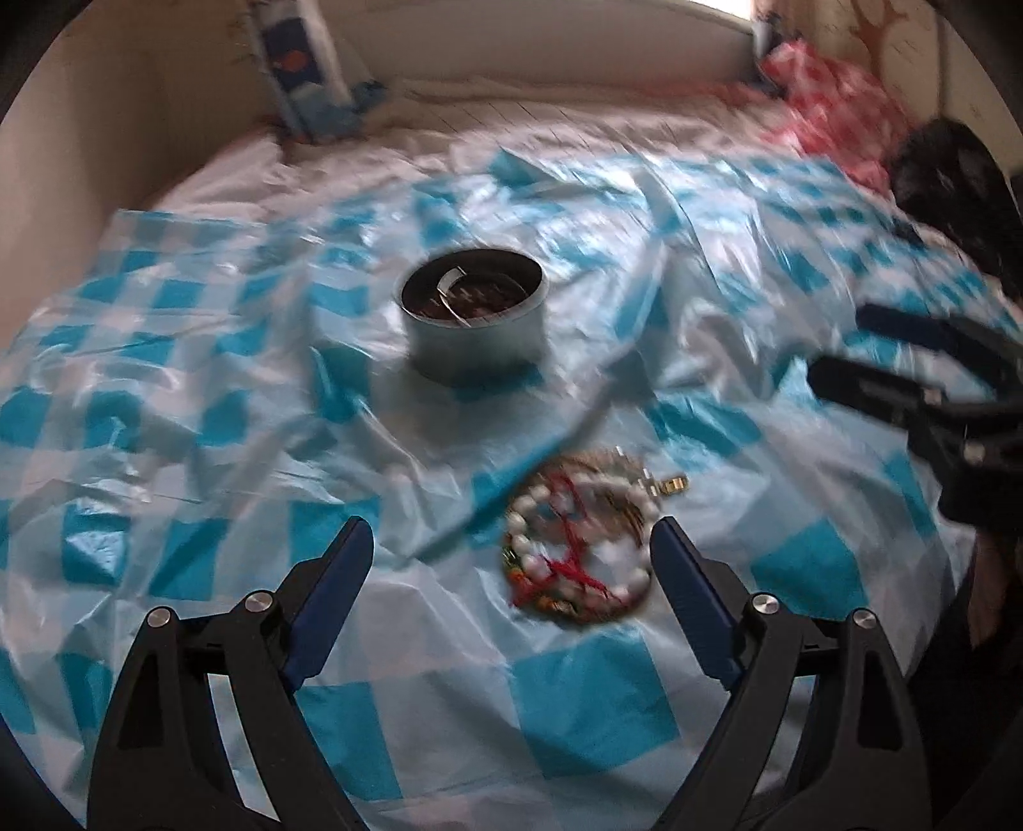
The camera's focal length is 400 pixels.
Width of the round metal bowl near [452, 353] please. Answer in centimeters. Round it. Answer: 8 centimeters
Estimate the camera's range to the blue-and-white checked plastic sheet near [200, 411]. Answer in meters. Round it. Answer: 0.24 meters
